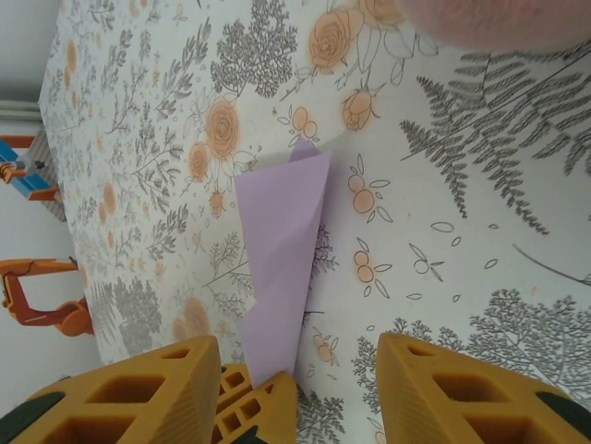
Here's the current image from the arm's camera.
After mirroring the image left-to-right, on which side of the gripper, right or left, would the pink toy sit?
left
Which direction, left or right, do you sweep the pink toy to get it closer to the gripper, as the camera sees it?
left
